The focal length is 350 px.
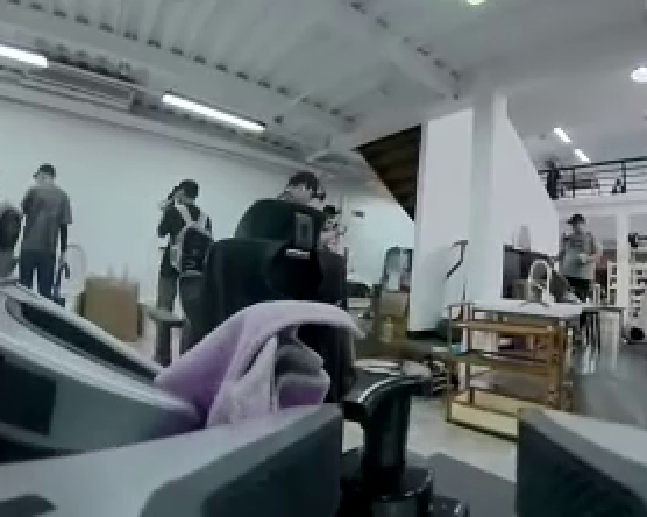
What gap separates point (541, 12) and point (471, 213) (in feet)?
5.56

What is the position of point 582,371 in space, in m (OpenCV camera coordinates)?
(1.817, 0.863, 2.025)

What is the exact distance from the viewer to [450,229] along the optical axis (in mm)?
3638

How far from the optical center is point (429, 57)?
279.6 centimetres

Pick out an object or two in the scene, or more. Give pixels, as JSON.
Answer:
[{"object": "cloth", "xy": [252, 355]}]

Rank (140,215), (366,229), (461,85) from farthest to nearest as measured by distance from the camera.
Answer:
1. (366,229)
2. (140,215)
3. (461,85)

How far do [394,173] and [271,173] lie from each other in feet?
5.91

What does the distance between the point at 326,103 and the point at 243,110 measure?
0.99m

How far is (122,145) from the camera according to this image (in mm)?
4320

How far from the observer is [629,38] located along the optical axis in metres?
1.64

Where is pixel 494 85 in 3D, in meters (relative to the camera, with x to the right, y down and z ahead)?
(1.445, -1.556, 2.632)

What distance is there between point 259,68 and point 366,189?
2.76 meters

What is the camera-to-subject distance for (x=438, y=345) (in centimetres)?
311.7

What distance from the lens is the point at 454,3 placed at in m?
2.07

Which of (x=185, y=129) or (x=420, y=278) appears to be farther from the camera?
(x=185, y=129)

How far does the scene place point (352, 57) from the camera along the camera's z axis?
10.047 ft

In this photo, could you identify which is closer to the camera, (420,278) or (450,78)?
(450,78)

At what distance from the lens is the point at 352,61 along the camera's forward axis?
312.3 centimetres
